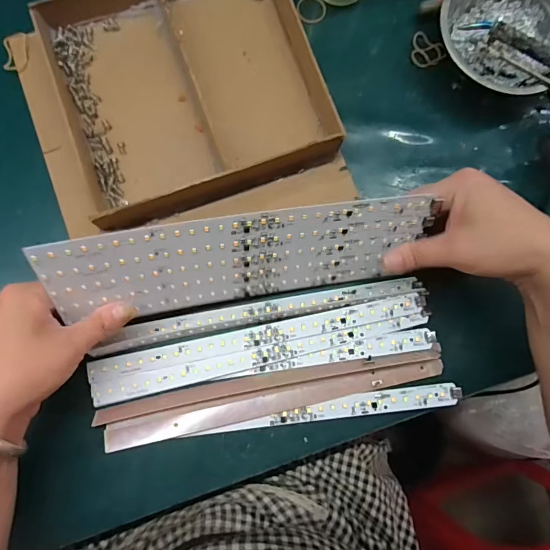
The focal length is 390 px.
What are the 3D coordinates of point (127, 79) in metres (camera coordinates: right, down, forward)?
(-0.138, -0.181, 0.361)

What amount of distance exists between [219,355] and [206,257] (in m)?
0.091

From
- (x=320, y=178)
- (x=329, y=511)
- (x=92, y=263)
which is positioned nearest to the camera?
(x=92, y=263)

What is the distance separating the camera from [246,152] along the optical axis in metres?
0.365

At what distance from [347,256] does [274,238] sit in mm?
69

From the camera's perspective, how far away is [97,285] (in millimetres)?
274

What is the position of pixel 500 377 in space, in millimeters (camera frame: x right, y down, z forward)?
(194, 89, 351)

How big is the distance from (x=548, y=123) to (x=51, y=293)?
461 mm

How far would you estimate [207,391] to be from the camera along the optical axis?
32.1 centimetres

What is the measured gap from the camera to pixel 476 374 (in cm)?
35.1

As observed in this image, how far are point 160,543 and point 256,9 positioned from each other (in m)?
0.517

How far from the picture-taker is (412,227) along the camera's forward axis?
31.6cm

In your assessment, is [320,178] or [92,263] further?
[320,178]

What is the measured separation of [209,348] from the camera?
12.94 inches

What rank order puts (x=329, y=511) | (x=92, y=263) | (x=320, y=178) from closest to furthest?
(x=92, y=263) → (x=320, y=178) → (x=329, y=511)

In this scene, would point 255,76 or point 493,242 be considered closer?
point 493,242

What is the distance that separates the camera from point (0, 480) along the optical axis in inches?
9.67

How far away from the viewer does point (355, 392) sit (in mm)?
329

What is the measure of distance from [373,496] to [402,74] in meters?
0.431

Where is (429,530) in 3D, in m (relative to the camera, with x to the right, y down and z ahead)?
(0.321, 0.535, 0.838)

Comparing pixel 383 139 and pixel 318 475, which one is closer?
pixel 383 139

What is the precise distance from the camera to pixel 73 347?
264 millimetres

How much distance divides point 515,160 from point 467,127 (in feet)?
0.179
